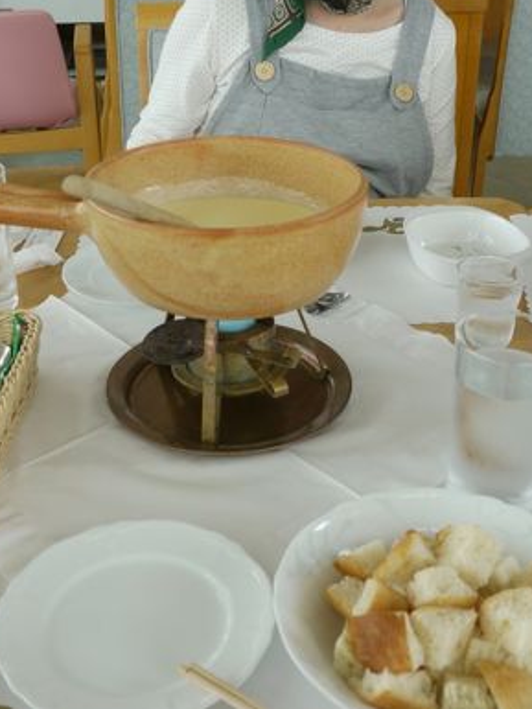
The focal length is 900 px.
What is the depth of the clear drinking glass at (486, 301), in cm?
94.0
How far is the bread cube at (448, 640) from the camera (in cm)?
53.4
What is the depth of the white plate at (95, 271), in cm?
108.4
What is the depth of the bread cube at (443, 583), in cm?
56.1
